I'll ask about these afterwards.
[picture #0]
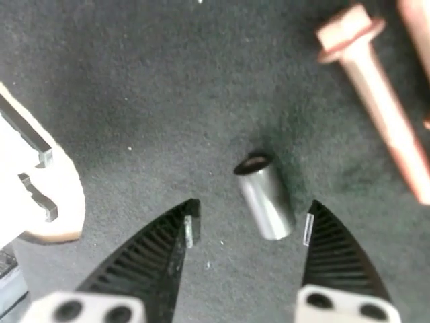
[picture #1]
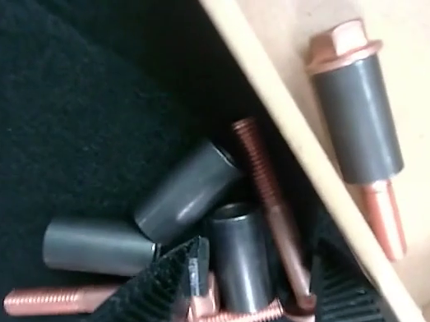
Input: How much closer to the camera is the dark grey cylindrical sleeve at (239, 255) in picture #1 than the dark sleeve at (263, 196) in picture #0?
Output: 2.6 cm
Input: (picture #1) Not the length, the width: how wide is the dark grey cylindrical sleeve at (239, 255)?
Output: 2.0 cm
